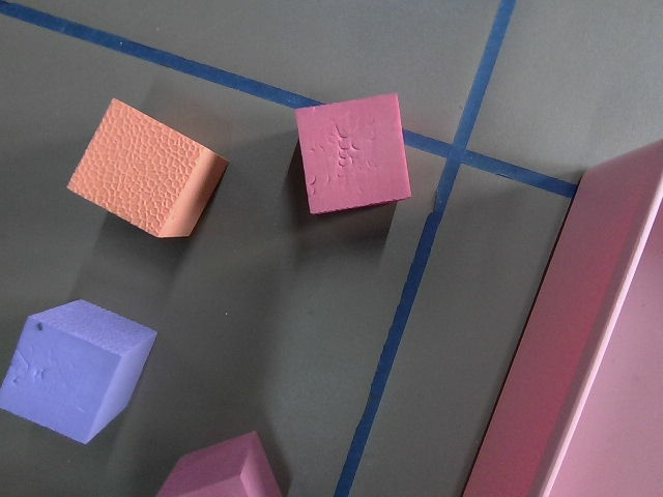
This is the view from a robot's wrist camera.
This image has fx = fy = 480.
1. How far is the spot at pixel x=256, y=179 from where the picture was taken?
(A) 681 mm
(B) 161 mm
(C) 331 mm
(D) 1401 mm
(C)
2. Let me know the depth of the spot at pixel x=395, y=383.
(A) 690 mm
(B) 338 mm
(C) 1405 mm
(B)
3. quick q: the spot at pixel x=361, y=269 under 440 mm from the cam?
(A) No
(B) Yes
(B)
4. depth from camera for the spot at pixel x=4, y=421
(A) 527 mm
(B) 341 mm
(B)
